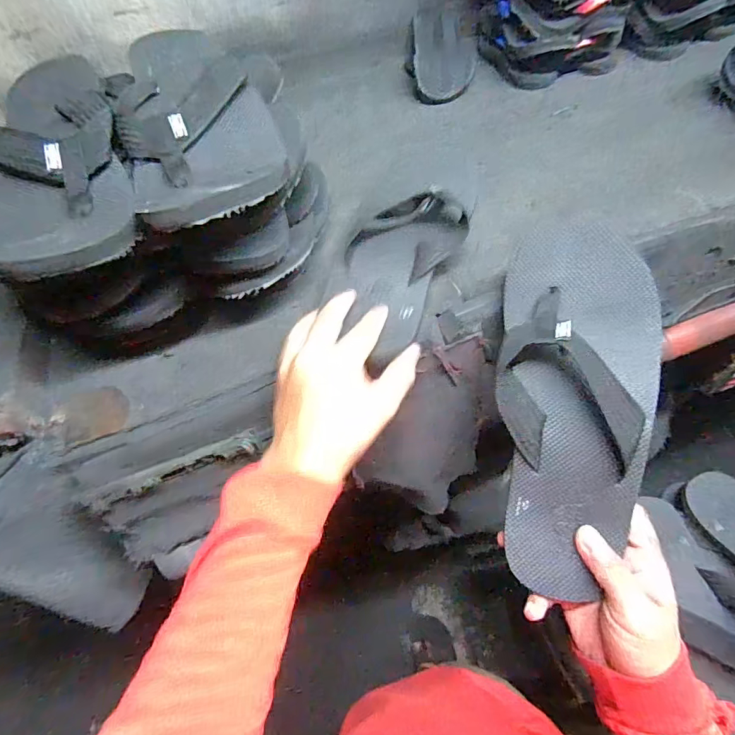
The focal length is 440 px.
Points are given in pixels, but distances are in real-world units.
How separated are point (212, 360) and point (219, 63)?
24.0 cm

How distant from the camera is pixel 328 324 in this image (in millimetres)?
346

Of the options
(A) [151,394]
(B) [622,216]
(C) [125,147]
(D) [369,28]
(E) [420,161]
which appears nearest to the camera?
(C) [125,147]

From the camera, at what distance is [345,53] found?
682 millimetres

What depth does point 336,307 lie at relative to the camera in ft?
1.165

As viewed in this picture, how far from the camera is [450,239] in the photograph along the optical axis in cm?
40.0

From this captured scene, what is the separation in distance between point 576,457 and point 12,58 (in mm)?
801

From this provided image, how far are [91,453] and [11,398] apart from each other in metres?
0.071

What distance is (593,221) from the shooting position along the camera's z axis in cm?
45.0

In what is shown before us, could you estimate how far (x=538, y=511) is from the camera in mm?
333

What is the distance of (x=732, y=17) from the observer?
0.628 m

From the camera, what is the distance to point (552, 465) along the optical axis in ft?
1.089

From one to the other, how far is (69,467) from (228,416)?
0.127 meters

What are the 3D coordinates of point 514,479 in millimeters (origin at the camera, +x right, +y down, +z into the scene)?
(112, 85, 338)

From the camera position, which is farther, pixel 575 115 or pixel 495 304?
pixel 575 115

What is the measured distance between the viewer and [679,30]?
24.97 inches

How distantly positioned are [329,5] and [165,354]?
58.6 cm

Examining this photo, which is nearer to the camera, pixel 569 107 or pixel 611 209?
pixel 611 209

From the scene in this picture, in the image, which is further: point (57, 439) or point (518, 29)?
point (518, 29)

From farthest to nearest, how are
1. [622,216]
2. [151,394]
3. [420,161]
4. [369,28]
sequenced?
[369,28]
[420,161]
[622,216]
[151,394]

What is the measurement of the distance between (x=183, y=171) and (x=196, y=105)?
60 millimetres

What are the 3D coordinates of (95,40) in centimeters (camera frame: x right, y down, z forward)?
(-35.6, -42.7, 58.0)

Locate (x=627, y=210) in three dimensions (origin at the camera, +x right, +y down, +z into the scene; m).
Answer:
(0.268, -0.162, 0.457)
